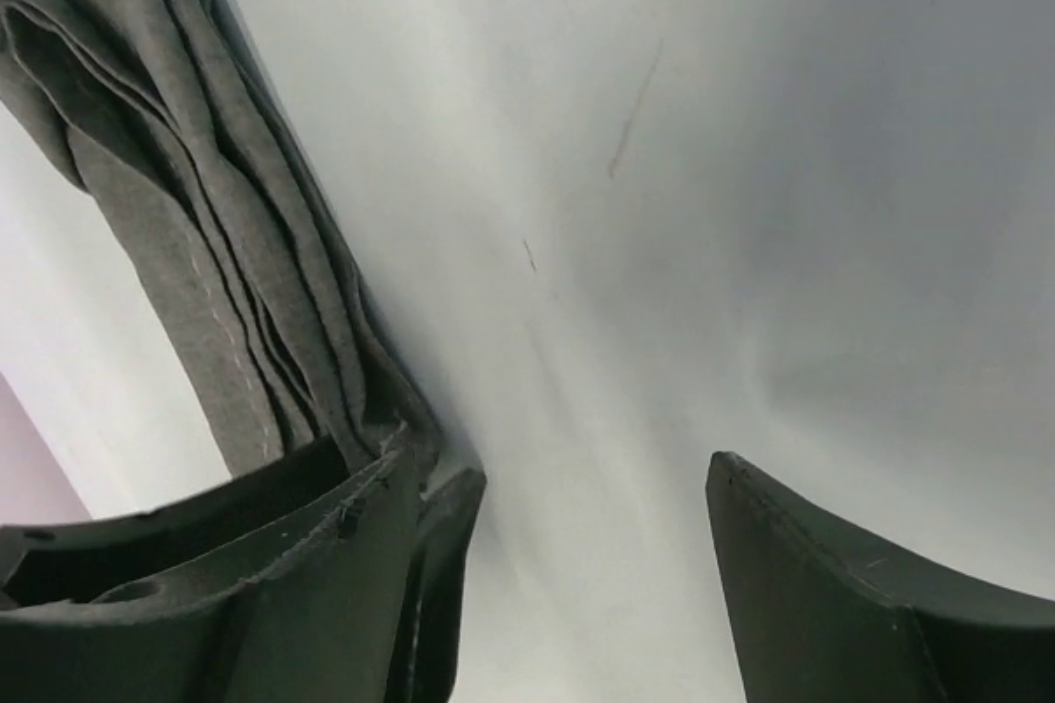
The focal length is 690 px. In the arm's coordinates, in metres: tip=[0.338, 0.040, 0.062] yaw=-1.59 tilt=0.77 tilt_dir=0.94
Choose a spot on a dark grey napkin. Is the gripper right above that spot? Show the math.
Dark grey napkin: pixel (123, 79)
Going straight down, the gripper lands at: (695, 370)
Gap right in the picture ~ -0.231 m
Gap up in the picture ~ 0.068 m
Picture right, in the arm's axes = (cos(yaw), sin(yaw)) = (cos(-1.59), sin(-1.59)) = (-0.019, -1.000)
Picture up, in the arm's axes = (-sin(yaw), cos(yaw)) = (1.000, -0.019)
Move = gap right * picture right + gap up * picture up = -0.231 * (-0.019, -1.000) + 0.068 * (1.000, -0.019) = (0.072, 0.230) m
Target = tip + move = (0.338, 0.040) + (0.072, 0.230) = (0.410, 0.270) m
Length of the move = sqrt(0.072**2 + 0.230**2) = 0.241 m
Lined up (within 0.02 m)? 0.241 >= 0.02, so no
